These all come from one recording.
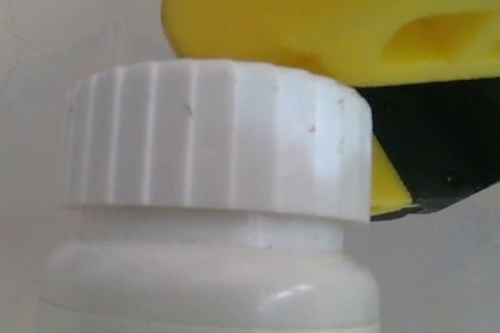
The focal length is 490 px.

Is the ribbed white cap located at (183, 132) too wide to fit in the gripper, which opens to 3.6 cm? nope
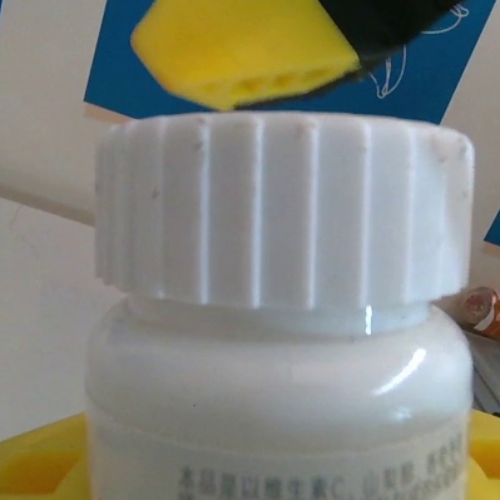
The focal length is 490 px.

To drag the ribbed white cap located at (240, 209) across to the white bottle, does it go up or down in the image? down
